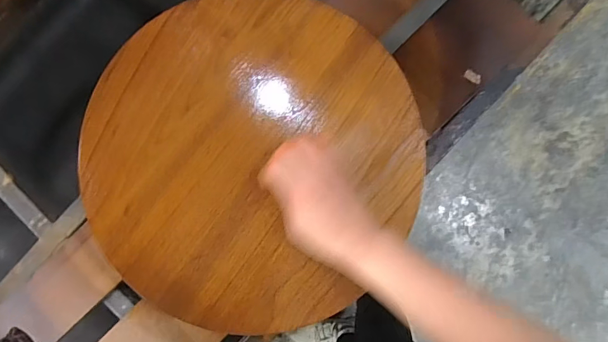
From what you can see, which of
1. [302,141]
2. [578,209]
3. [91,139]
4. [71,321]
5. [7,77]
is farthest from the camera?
[578,209]

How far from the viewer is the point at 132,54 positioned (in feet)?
1.598

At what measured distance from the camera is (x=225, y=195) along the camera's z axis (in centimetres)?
47.8

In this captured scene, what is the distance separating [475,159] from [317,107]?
0.955 meters

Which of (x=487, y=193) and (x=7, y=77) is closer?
(x=7, y=77)

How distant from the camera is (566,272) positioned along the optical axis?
1.271 m

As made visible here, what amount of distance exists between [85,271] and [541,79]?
1338 millimetres

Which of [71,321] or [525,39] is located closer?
[71,321]

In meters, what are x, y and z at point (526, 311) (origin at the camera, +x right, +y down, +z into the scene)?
(0.656, 0.420, 1.241)

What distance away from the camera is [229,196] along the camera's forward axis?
18.82 inches

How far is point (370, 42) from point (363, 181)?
16.4cm

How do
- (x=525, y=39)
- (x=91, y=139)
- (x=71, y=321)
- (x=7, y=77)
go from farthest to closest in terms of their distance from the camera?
(x=7, y=77)
(x=525, y=39)
(x=71, y=321)
(x=91, y=139)

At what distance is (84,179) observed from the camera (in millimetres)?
474

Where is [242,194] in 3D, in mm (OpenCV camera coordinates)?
(-76, 28, 478)

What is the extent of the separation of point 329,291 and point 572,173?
1.165m

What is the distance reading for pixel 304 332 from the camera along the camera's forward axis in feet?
4.013

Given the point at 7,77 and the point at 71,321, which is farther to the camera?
the point at 7,77

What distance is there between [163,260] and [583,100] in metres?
1.358

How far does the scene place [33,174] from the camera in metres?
0.907

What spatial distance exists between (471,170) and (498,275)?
0.330m

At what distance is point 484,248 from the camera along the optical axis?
4.206ft

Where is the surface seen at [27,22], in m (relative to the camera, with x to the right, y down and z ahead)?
(-0.621, -0.334, 0.865)

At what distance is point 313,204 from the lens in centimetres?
41.7
